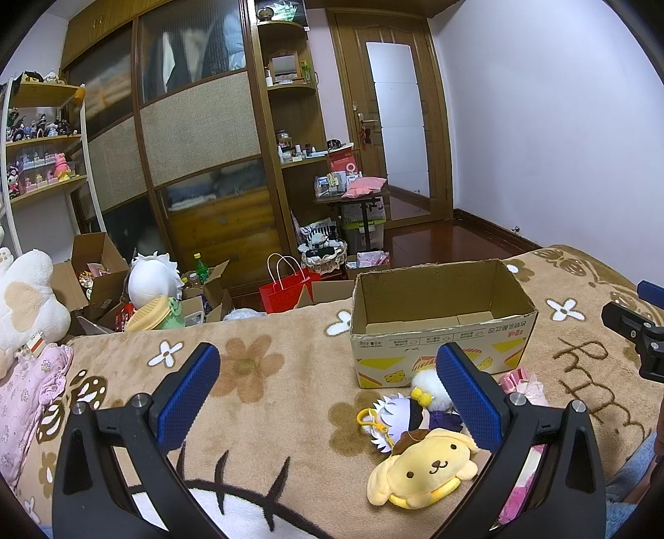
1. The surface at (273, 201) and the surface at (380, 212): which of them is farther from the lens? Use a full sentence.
Of the surface at (273, 201) and the surface at (380, 212), the more remote from the camera is the surface at (380, 212).
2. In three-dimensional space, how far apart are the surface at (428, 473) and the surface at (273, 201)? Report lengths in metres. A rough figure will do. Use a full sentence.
As the crow flies, the surface at (428, 473) to the surface at (273, 201) is 1.3 metres.
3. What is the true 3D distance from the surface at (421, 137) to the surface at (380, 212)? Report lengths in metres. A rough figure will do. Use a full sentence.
Measured point to point, the surface at (421, 137) and the surface at (380, 212) are 0.9 metres apart.
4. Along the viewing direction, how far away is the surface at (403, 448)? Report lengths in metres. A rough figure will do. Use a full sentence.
Looking through the camera, the surface at (403, 448) is about 0.2 metres away.
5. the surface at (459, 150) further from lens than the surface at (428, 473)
Yep.
